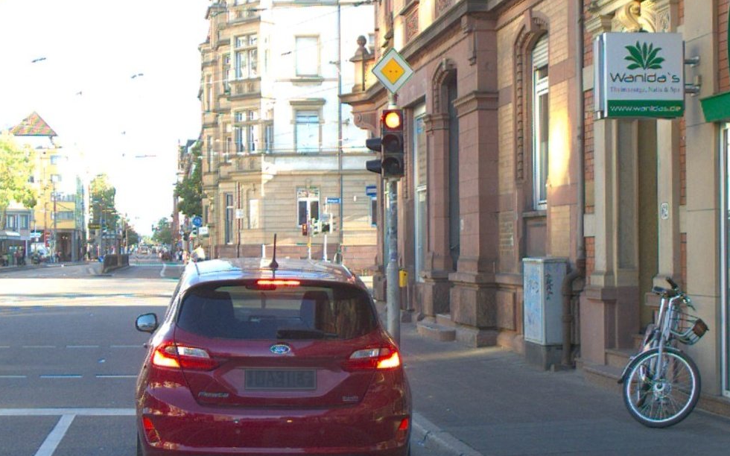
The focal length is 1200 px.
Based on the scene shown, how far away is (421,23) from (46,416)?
1197 centimetres

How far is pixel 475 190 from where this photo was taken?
58.4 ft

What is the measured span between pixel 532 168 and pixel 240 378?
34.7ft

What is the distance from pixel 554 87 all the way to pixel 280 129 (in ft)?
167

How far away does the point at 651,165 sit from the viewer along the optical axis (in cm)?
1328

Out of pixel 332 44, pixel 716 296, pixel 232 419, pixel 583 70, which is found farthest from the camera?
pixel 332 44

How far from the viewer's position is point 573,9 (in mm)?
14501

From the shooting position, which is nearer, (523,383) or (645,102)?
(645,102)

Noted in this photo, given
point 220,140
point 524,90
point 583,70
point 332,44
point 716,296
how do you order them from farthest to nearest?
point 220,140
point 332,44
point 524,90
point 583,70
point 716,296

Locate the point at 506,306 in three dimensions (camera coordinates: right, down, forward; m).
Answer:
(2.00, 1.05, 17.06)

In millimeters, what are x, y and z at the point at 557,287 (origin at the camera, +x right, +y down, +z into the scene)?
(2261, 671, 14297)

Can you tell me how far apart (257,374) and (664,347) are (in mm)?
4495

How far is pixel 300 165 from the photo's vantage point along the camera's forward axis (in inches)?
2582

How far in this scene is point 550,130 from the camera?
16.8 m

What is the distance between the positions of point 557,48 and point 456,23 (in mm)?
3459

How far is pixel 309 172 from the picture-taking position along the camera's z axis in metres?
65.4

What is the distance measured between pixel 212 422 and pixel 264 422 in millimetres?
294

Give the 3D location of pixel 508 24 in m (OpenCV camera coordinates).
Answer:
(2.02, -2.74, 17.13)

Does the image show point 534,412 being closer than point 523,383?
Yes

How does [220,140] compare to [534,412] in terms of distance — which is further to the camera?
[220,140]

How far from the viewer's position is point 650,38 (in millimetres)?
10694

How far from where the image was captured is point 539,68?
16670 millimetres

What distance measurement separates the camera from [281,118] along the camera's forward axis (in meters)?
65.5
